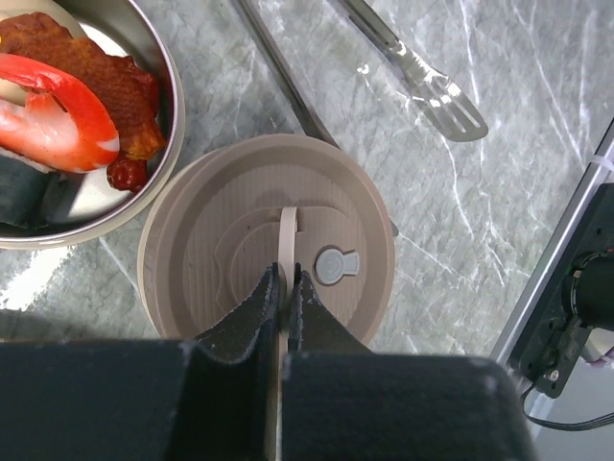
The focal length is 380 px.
Relative to the surface at [195, 103], the surface at [437, 272] is further back by 76 millimeters.
From the viewpoint of this photo, the surface at [247, 14] is 197 millimeters away.
Given the surface at [170, 29] and the surface at [594, 208], the farther one from the lens is the surface at [594, 208].
The range from the camera to the surface at [271, 162] is 162 millimeters.
As the crow flies, the surface at [437, 272] to the surface at [594, 208] is 180 millimeters.
From the look of it, the surface at [369, 276] is 177 millimeters from the camera.
The real-world distance between the surface at [369, 276] and the surface at [271, 162] is approximately 69 millimeters.
